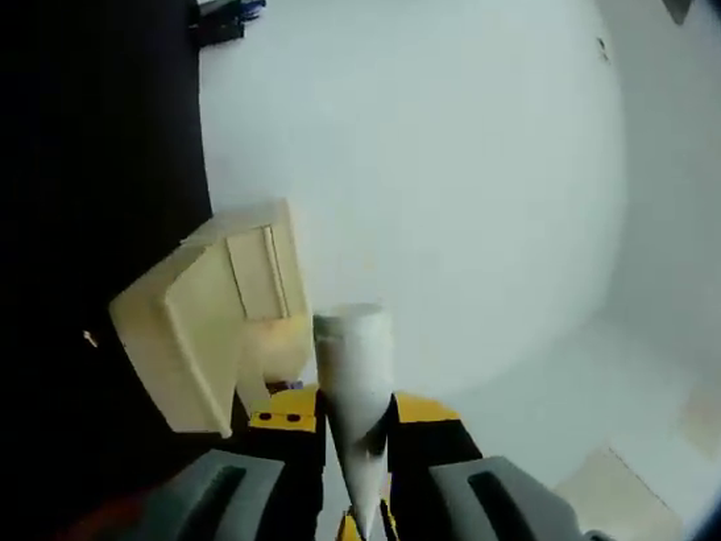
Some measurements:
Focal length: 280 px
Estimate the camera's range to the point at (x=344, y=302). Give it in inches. 25.0 in
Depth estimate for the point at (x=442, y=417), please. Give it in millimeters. 83 mm
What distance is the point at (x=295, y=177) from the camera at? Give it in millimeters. 506 mm
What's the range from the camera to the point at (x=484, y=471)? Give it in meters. 0.051 m
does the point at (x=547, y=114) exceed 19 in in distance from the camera yes
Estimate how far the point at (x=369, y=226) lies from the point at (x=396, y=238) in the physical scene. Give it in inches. 2.7 in
